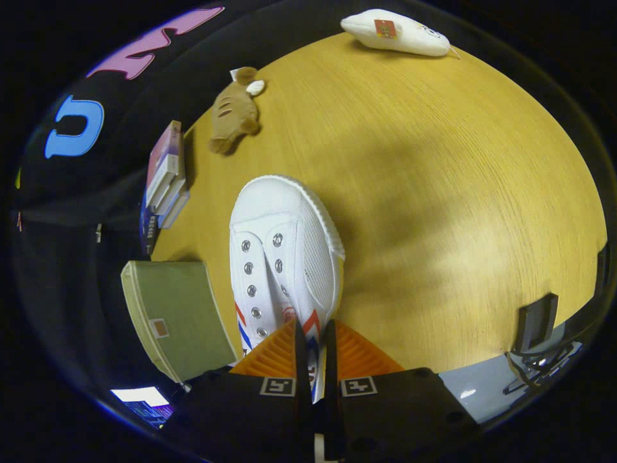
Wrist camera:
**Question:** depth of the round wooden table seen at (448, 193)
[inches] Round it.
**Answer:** roughly 5 inches

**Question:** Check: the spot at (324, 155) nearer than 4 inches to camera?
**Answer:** no

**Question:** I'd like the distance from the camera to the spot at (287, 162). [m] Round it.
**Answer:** roughly 0.24 metres

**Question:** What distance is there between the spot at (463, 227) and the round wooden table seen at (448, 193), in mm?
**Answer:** roughly 33 millimetres

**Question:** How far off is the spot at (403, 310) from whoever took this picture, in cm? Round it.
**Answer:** roughly 16 centimetres

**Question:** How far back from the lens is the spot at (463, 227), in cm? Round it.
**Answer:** roughly 13 centimetres

